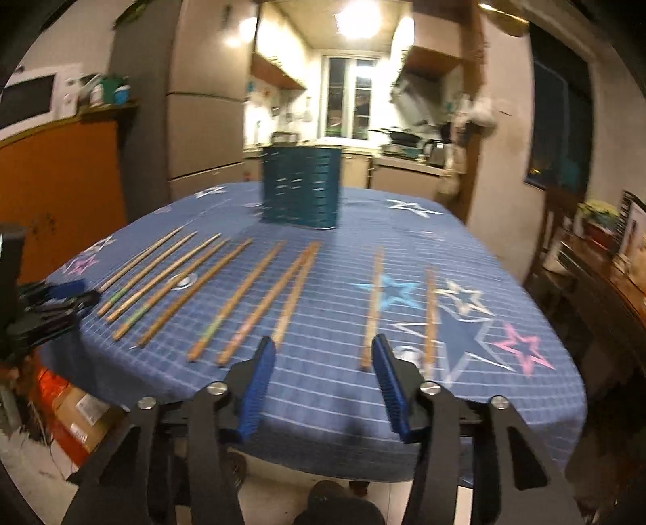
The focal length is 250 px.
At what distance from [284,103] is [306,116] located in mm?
379

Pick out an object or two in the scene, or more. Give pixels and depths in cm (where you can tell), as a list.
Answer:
- dark side table [598, 275]
- holder [301, 186]: 39.0 cm
- cardboard box [77, 408]

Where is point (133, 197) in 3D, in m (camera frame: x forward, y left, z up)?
(0.846, 0.851, 0.351)

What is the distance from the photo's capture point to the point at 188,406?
0.07 metres

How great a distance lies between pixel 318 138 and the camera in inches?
123.86

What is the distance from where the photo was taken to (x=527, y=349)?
0.579ft

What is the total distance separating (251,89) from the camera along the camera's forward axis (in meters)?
2.06

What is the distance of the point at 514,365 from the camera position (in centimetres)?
16.3

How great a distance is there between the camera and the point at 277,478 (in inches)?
23.49

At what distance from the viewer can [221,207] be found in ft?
1.74

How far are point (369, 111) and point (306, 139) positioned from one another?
3.281 ft

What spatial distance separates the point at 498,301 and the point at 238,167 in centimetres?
129.3

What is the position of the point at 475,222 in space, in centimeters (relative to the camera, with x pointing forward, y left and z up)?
(125.4, -91.4, 31.5)

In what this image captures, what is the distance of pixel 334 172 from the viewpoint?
1.238ft

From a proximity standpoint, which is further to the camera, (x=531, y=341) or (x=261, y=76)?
(x=261, y=76)

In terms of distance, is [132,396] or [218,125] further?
[218,125]

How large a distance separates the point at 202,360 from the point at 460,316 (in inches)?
9.50

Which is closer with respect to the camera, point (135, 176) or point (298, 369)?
point (298, 369)
